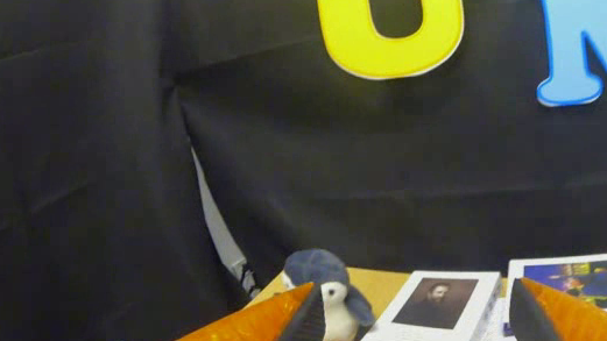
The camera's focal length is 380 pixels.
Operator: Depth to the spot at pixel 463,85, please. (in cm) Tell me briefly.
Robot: The range from the camera to the spot at pixel 463,85 is 62.9 cm.
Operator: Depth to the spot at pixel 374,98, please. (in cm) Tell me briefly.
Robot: The range from the camera to the spot at pixel 374,98 is 74.0 cm.
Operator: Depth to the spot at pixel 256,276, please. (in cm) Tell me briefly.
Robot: The range from the camera to the spot at pixel 256,276 is 119.8 cm.
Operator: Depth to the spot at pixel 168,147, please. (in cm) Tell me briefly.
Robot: The range from the camera to the spot at pixel 168,147 is 106.1 cm.
